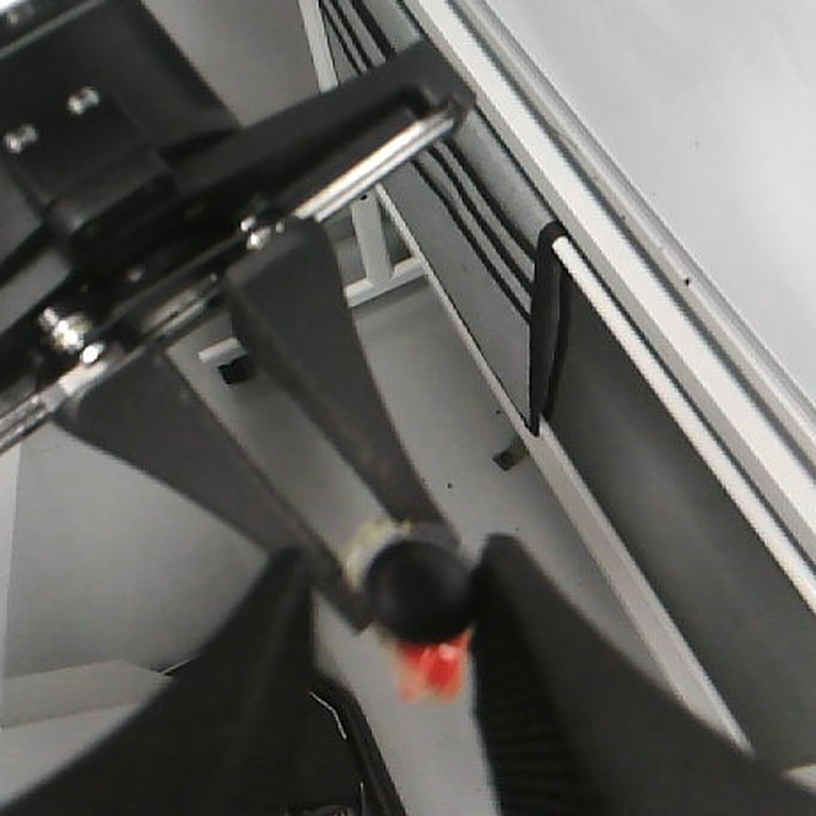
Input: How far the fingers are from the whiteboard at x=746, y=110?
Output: 230 mm
